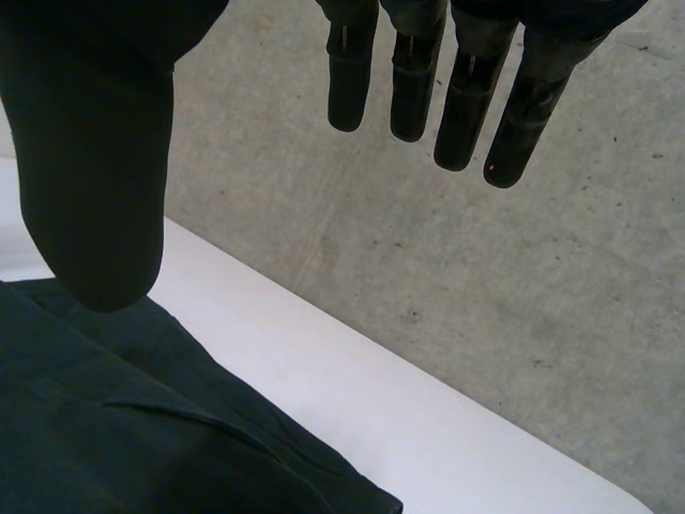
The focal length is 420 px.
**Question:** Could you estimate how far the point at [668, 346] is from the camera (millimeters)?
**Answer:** 590 millimeters.

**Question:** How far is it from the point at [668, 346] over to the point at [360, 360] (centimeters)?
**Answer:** 43.7 centimeters.

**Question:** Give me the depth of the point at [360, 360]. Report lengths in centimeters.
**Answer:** 63.4 centimeters.

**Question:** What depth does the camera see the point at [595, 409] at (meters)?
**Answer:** 0.628 meters.

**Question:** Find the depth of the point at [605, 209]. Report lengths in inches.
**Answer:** 23.6 inches.

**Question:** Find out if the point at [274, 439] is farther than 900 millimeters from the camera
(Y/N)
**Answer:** N.

